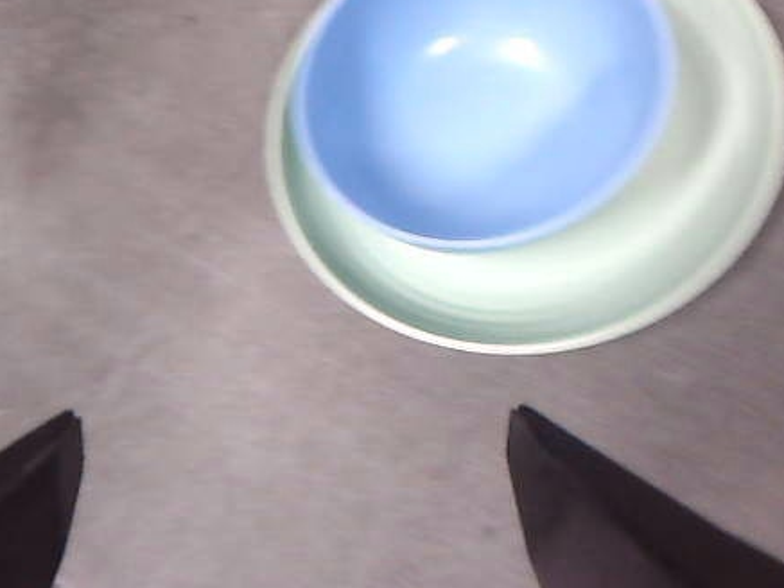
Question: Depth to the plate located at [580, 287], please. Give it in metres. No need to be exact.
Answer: 0.32

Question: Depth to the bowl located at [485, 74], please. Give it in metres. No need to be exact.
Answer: 0.37

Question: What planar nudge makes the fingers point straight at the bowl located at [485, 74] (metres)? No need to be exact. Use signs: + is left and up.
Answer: [-0.09, 0.01]

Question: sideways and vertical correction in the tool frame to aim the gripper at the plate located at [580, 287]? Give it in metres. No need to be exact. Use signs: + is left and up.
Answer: [-0.11, -0.06]

